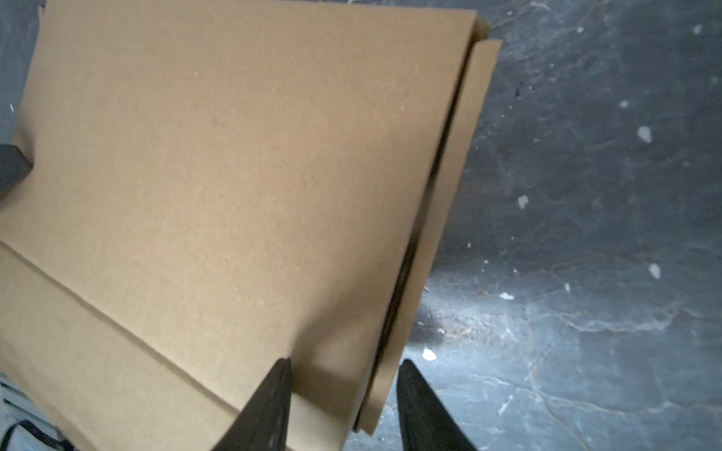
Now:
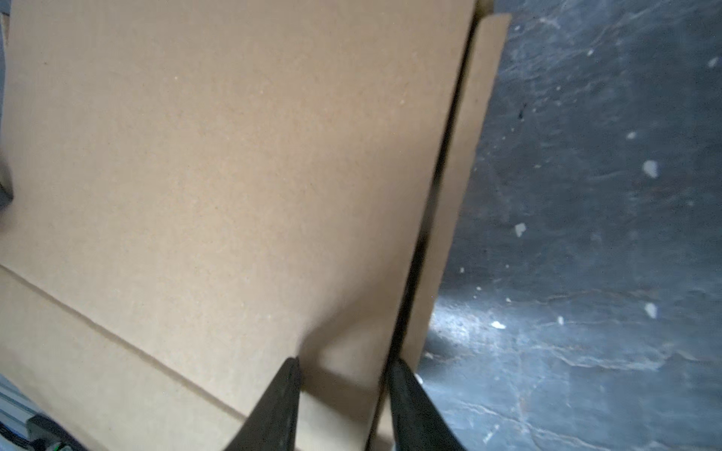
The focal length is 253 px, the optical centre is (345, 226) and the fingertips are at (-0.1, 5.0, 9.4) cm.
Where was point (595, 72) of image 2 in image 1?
[586, 47]
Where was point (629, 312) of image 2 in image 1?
[633, 274]
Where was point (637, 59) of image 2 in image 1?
[625, 32]
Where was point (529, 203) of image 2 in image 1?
[530, 176]
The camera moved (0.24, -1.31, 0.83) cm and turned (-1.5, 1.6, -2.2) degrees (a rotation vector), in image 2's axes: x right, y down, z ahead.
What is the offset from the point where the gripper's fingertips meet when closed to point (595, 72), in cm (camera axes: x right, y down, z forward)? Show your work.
In image 1: (586, 47)
Lens distortion: small, but non-square pixels can throw off triangulation
Depth: about 10.6 cm
Right of the camera: about 10.5 cm
Down from the camera: about -6.1 cm
Offset = (right, down, depth) - fingertips = (10.5, -6.1, 10.6) - (-0.1, 5.0, 9.4) = (10.6, -11.1, 1.2) cm
Would the fingertips close on that exact spot? no
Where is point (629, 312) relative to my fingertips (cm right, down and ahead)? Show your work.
In image 1: (633, 274)
Lens distortion: small, but non-square pixels can throw off triangulation
Depth: about 11.2 cm
Right of the camera: about 12.6 cm
Down from the camera: about 3.5 cm
Offset = (right, down, depth) - fingertips = (12.6, 3.5, 11.2) - (-0.1, 5.0, 9.4) = (12.7, -1.5, 1.8) cm
Would the fingertips close on that exact spot? no
